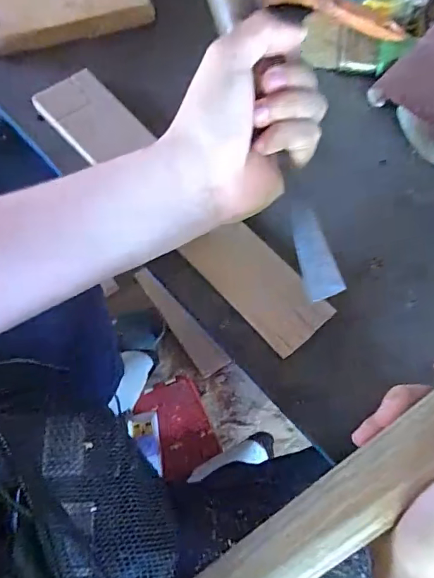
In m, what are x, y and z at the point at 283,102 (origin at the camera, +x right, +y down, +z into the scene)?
(0.039, -0.109, 0.272)

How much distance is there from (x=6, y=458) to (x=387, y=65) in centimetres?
43.4

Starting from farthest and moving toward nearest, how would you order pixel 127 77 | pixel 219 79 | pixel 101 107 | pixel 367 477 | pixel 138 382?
pixel 138 382, pixel 127 77, pixel 101 107, pixel 219 79, pixel 367 477

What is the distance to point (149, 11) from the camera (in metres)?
0.409

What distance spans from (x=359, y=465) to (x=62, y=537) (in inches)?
9.59

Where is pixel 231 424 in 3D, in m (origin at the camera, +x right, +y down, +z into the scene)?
(0.034, 0.299, 1.016)

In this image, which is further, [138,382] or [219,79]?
[138,382]

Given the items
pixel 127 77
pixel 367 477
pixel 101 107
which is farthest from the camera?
pixel 127 77

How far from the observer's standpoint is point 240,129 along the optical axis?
0.868ft

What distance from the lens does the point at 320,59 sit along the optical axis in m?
0.392

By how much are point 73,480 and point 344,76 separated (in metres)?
0.396

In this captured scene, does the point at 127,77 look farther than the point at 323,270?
Yes

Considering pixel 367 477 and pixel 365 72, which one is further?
pixel 365 72

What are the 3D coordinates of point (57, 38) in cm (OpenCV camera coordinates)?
(-13.1, -20.8, 40.1)

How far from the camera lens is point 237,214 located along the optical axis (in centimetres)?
28.1

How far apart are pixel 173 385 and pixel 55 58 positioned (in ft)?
1.888

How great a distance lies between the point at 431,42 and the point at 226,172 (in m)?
0.232

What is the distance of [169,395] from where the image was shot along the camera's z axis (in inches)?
32.64

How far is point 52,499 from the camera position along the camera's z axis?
351 mm

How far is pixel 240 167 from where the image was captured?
10.47 inches

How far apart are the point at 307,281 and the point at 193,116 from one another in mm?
113

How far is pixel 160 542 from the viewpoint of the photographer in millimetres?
358

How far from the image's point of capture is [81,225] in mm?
271
